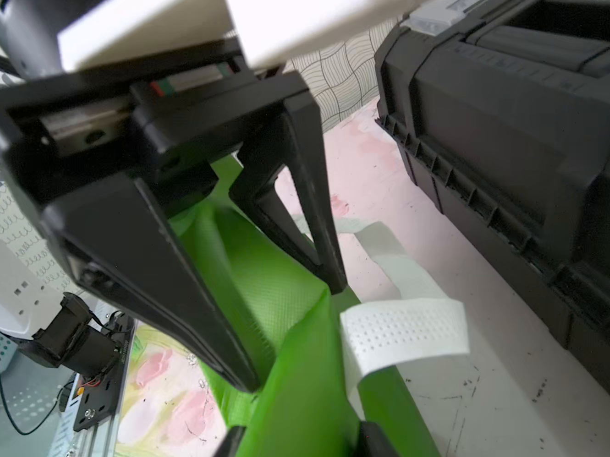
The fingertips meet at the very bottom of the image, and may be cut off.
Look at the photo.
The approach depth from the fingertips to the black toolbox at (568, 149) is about 0.094 metres.
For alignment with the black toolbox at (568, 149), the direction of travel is right.
